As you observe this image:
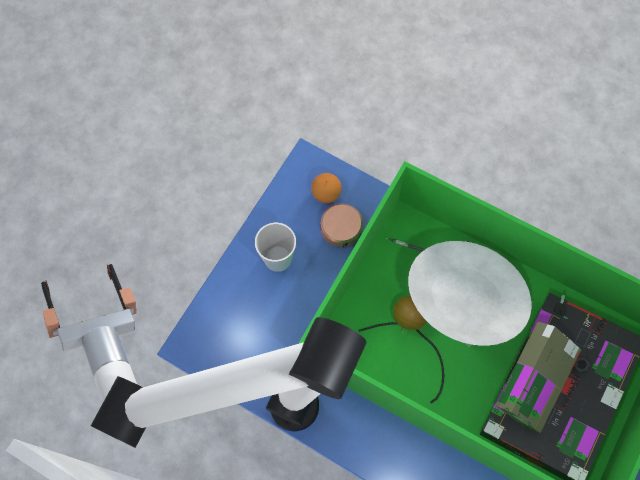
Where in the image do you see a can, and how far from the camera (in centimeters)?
(341, 225), 170.0 centimeters

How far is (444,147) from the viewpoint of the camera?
104.95 inches

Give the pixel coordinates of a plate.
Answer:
(469, 293)

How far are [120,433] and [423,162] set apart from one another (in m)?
1.684

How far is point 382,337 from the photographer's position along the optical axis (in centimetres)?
165.7

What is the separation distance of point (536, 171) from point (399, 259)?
1.090 metres

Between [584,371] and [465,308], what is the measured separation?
0.823 ft

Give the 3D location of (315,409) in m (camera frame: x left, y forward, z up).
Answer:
(0.008, 1.579, -0.315)

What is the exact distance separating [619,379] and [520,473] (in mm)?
268

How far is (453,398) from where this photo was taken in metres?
1.618

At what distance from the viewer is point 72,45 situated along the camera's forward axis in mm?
2789

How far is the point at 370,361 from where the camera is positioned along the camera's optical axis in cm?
164.2

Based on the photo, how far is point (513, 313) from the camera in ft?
5.082

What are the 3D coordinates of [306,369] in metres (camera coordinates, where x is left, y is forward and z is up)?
(0.016, 1.011, -0.154)

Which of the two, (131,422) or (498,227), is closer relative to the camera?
(131,422)

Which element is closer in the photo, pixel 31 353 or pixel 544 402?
pixel 544 402

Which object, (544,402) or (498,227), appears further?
(498,227)

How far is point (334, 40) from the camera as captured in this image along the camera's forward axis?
9.169 feet

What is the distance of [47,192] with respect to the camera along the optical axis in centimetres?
261.6
